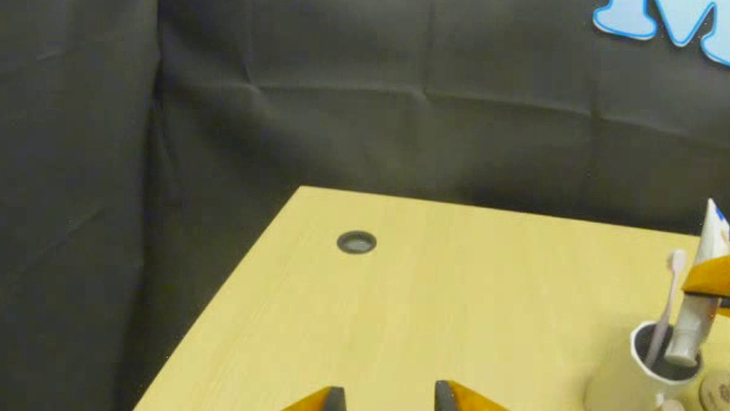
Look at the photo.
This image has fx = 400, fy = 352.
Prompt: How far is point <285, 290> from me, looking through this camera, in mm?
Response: 508

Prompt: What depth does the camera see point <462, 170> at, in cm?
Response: 69.8

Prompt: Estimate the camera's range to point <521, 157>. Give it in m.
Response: 0.663

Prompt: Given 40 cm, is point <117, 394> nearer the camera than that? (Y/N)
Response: N

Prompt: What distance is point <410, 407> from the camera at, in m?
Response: 0.342

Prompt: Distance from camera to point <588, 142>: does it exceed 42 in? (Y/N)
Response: N

